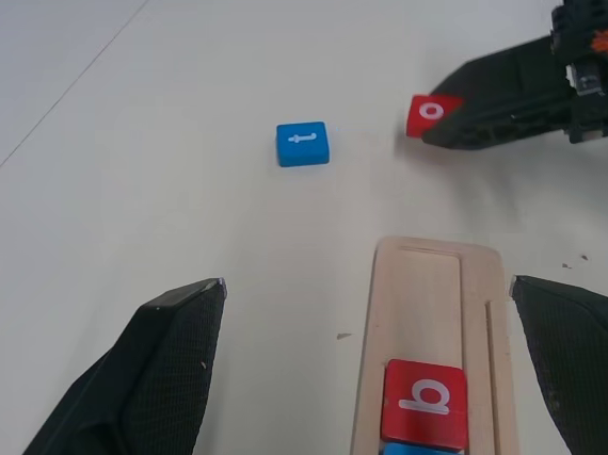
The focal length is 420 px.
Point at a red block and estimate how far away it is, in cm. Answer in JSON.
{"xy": [425, 394], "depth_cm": 15.1}
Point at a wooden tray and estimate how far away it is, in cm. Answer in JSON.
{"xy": [438, 293], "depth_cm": 18.0}
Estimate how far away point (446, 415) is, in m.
0.15
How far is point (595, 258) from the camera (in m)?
0.19
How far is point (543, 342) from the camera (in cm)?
9.0
